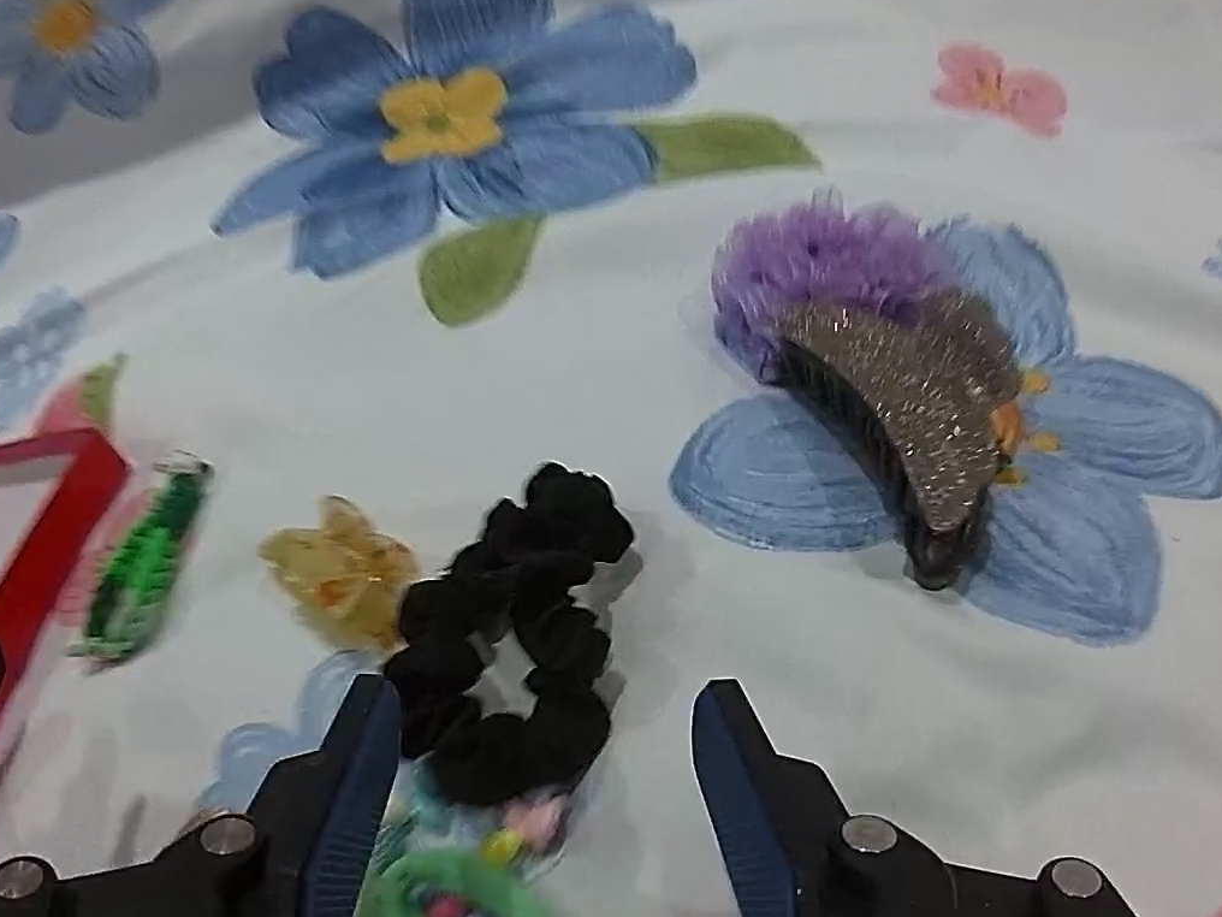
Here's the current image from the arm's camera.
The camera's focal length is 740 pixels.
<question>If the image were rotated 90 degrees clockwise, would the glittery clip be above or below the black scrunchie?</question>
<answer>Below</answer>
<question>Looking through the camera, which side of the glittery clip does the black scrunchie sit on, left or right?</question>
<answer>Left</answer>
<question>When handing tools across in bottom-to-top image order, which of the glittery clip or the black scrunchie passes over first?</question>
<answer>The black scrunchie</answer>
